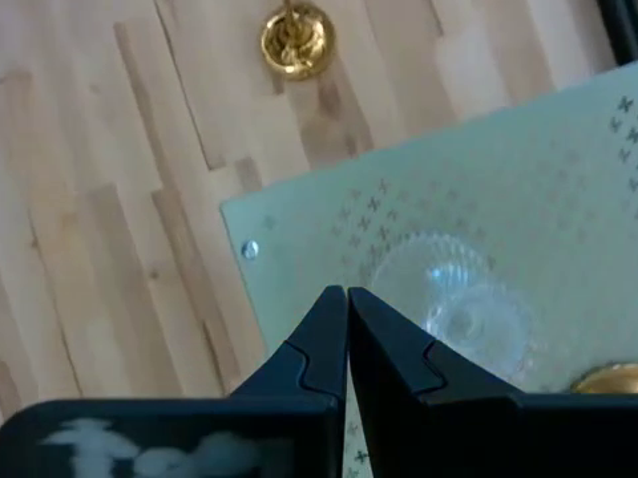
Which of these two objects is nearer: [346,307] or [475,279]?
[346,307]

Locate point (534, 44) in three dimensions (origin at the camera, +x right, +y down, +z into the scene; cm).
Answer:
(18.3, -16.5, 36.7)

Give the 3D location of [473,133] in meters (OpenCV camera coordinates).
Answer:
(0.080, -0.055, 0.225)

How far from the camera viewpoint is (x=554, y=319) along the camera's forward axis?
8.98 inches

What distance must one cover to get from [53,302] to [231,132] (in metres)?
0.231

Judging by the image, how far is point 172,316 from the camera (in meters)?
0.396

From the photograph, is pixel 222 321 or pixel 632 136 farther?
pixel 222 321

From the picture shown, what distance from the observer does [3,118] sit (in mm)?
396

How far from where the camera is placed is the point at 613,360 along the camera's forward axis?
0.227 metres

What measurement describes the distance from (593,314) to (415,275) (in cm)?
9.4

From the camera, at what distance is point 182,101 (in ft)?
1.268

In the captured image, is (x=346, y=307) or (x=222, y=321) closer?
(x=346, y=307)

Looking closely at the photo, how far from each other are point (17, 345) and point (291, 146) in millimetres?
320

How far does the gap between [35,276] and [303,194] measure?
0.315m

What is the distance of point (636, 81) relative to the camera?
219 millimetres

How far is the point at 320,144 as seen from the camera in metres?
0.381

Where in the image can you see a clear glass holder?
(455, 304)

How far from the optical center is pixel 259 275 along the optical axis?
9.25 inches
